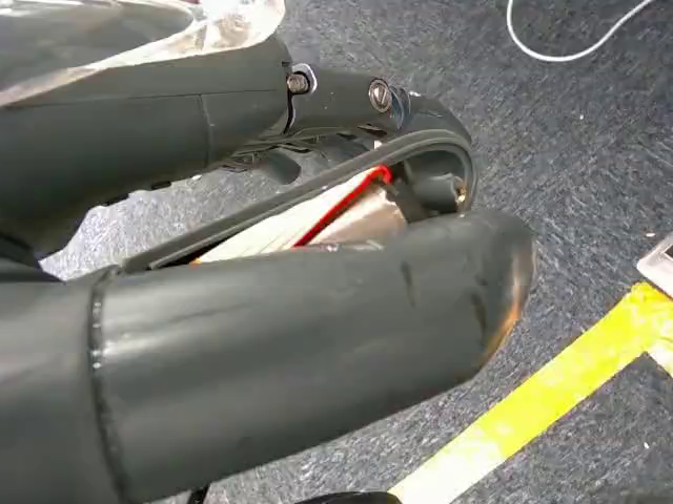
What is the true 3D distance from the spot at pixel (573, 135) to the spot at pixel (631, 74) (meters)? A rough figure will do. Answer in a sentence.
The distance of the spot at pixel (573, 135) from the spot at pixel (631, 74) is about 0.13 meters.
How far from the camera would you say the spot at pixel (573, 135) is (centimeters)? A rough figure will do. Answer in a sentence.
The spot at pixel (573, 135) appears at a camera distance of 69 centimeters.
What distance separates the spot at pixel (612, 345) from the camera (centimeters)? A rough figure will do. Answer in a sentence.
The spot at pixel (612, 345) lies at roughly 53 centimeters from the camera.
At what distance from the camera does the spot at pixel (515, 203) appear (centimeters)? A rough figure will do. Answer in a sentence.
The spot at pixel (515, 203) appears at a camera distance of 69 centimeters.
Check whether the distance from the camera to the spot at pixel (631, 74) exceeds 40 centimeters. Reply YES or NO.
YES
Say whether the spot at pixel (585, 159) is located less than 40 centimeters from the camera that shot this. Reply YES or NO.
NO
